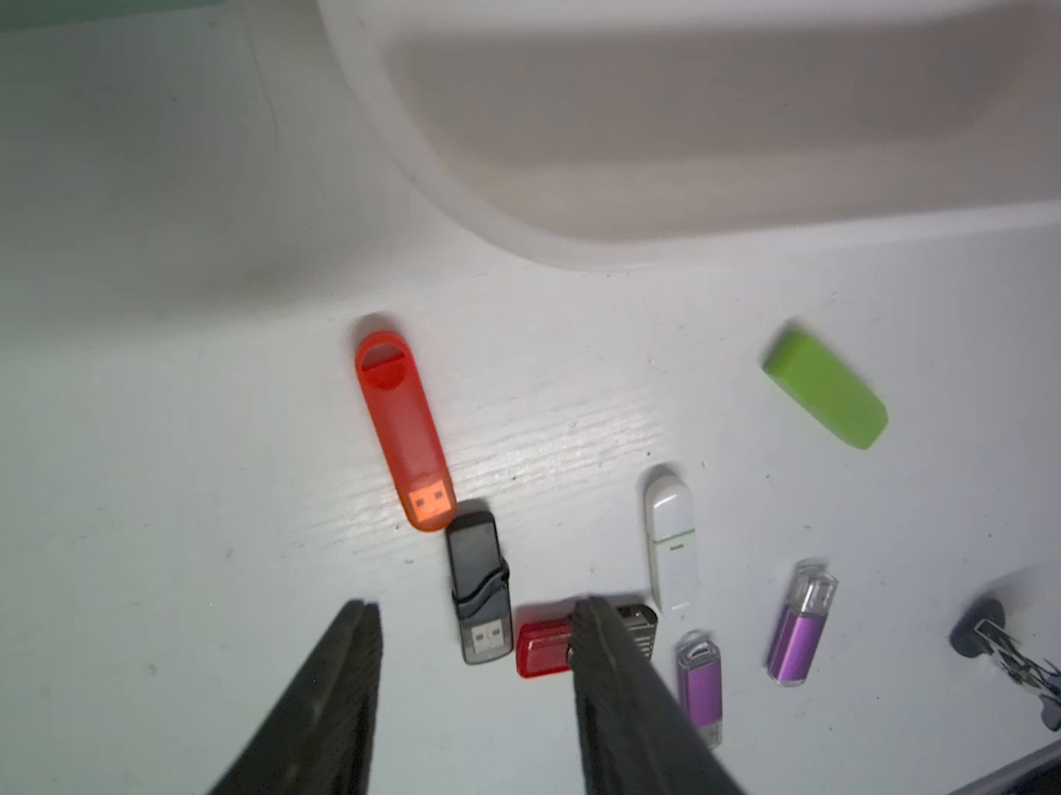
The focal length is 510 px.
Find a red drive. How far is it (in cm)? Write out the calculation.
Location: (390, 381)
Opposite edges: (374, 333), (439, 529)
Apparent size = sqrt((439 - 374)**2 + (529 - 333)**2) = 206 px
True size ~ 6.4 cm
Distance from the camera = focal length * true size / apparent size = 510 * 6.4 / 206 = 15.8 cm
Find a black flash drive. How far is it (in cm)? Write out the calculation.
Location: (476, 562)
Opposite edges: (452, 589), (507, 584)
Apparent size = sqrt((507 - 452)**2 + (589 - 584)**2) = 55 px
True size ~ 1.9 cm
Distance from the camera = focal length * true size / apparent size = 510 * 1.9 / 55 = 17.6 cm
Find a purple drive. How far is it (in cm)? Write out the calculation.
Location: (811, 593)
Opposite edges: (782, 684), (820, 566)
Apparent size = sqrt((820 - 782)**2 + (684 - 566)**2) = 124 px
True size ~ 5.2 cm
Distance from the camera = focal length * true size / apparent size = 510 * 5.2 / 124 = 21.4 cm
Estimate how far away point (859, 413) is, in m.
0.189
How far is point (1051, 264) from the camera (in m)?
0.200
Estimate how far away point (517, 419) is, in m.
0.169
